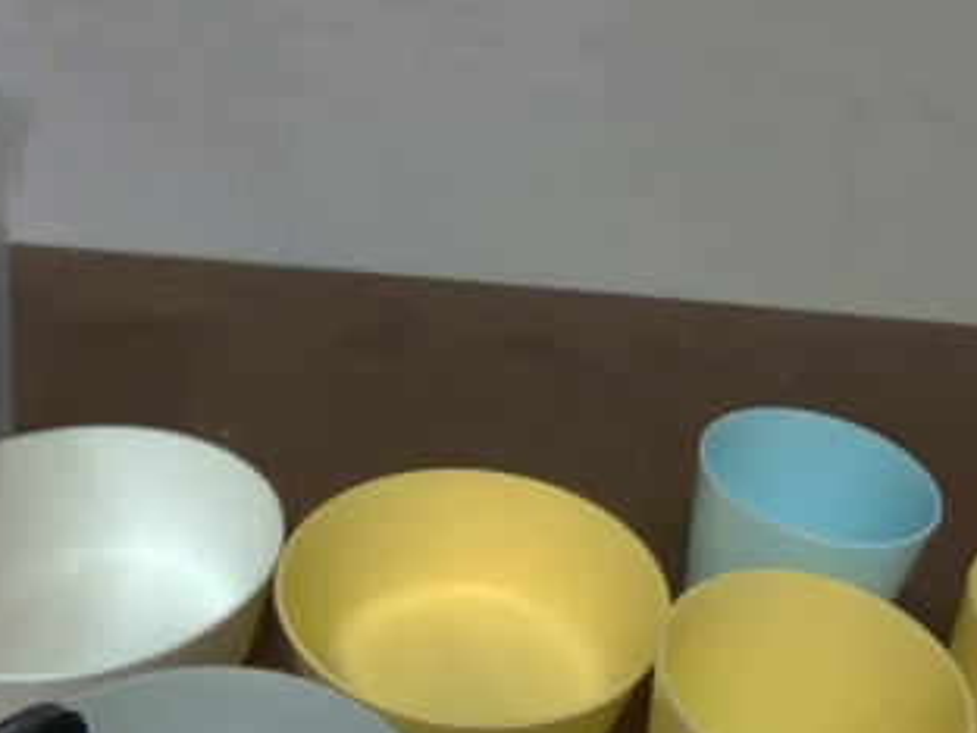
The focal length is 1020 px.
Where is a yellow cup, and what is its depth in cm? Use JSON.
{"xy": [812, 715], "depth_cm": 28.2}
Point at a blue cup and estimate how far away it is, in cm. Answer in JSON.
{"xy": [818, 499], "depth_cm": 35.3}
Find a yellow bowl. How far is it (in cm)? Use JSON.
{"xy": [471, 593], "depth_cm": 36.6}
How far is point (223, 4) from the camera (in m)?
0.516
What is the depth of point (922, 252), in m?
0.625
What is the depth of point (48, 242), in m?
0.573
